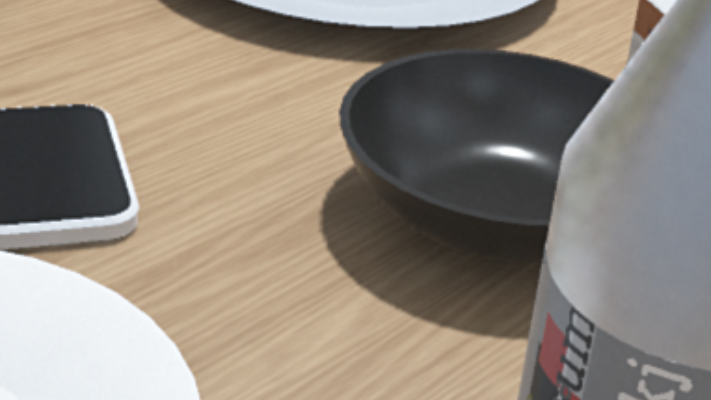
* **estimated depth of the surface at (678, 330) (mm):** 229
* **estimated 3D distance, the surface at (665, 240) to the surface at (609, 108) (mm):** 26
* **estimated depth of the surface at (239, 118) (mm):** 504
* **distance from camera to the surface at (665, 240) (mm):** 224
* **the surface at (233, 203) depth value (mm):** 458
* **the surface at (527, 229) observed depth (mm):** 405
